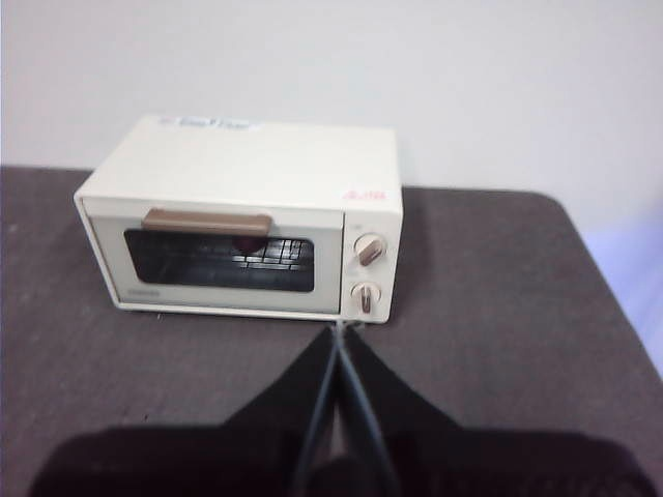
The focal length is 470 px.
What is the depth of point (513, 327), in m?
0.653
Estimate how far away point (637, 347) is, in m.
0.635
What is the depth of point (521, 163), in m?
0.884
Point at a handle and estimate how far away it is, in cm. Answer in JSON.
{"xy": [160, 220], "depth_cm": 49.5}
